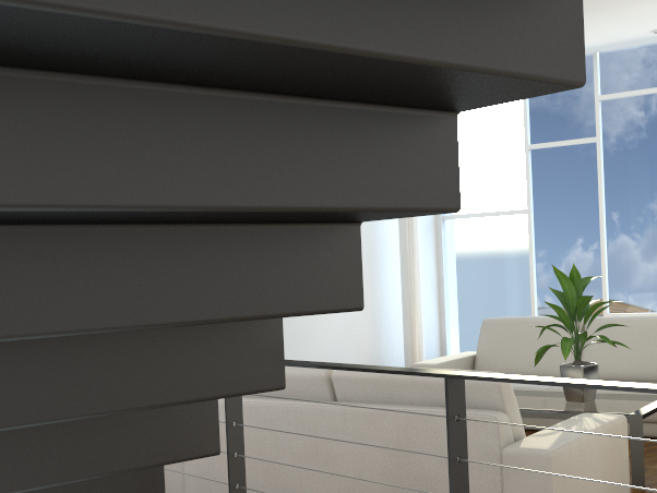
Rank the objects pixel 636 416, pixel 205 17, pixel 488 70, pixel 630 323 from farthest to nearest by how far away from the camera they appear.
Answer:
pixel 630 323
pixel 636 416
pixel 488 70
pixel 205 17

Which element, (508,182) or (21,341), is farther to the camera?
(508,182)

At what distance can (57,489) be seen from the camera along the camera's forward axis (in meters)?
2.16

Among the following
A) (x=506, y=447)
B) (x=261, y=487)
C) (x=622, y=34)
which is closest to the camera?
(x=506, y=447)

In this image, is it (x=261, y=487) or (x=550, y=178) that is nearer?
(x=261, y=487)

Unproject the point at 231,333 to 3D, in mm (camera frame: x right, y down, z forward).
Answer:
(-192, 173, 1913)

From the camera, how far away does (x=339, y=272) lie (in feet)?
5.85

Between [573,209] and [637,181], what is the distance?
505 millimetres

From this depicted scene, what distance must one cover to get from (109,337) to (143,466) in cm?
44

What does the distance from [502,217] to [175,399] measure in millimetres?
6144

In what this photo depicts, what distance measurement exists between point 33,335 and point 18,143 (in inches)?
14.3

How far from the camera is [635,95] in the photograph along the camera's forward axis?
717cm

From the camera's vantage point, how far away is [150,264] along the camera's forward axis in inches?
59.6

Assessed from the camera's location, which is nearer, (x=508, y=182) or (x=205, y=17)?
(x=205, y=17)

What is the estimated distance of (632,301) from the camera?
719cm

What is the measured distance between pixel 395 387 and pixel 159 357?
4.99 ft

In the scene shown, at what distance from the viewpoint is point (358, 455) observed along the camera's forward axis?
3197mm

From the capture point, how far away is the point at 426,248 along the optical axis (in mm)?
7785

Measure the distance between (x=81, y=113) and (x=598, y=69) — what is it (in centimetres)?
665

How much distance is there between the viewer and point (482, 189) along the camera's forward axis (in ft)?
25.6

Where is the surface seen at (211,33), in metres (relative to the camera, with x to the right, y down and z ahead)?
(-0.12, -0.22, 1.02)

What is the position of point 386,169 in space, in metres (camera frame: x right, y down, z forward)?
(0.09, -0.12, 1.53)

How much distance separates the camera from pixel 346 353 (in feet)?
21.9
